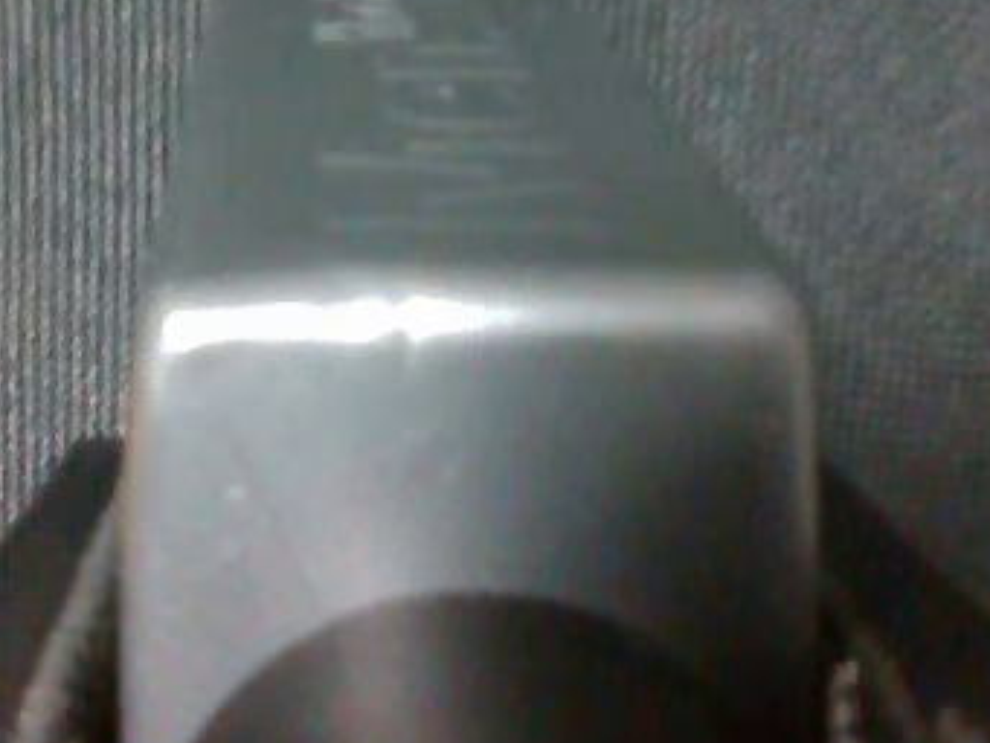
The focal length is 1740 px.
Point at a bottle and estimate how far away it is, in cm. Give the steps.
Pixel: (454, 370)
Edges: (135, 371), (811, 371)
Size in pixels = 811 − 135 = 676 px
Real size ≈ 3.6 cm
Distance = focal length × real size / size in pixels = 1740 × 3.6 / 676 = 9.3 cm
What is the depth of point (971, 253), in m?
0.210
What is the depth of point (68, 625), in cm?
9.5
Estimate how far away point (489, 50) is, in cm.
14.2
